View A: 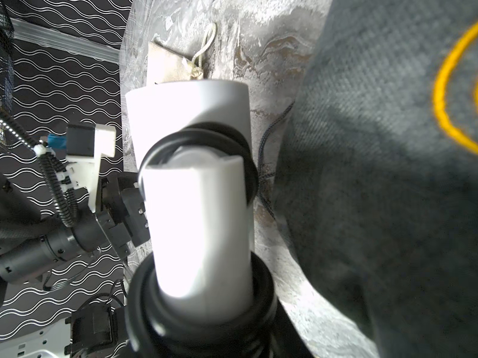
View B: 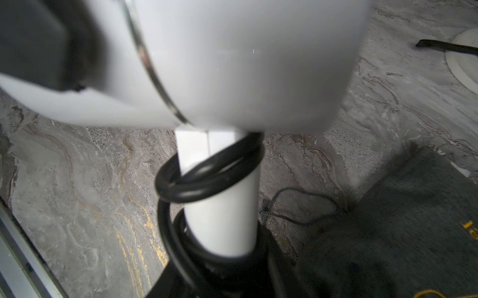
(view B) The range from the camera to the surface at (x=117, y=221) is 22 cm.
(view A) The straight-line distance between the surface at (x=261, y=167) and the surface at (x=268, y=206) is 3 cm.
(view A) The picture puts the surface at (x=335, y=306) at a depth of 8 cm.
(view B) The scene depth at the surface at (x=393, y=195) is 17 cm.
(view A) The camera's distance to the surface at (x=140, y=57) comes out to 46 cm.
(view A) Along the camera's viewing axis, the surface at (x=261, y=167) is 17 cm out.
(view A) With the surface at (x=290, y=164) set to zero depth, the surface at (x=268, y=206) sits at 8 cm.
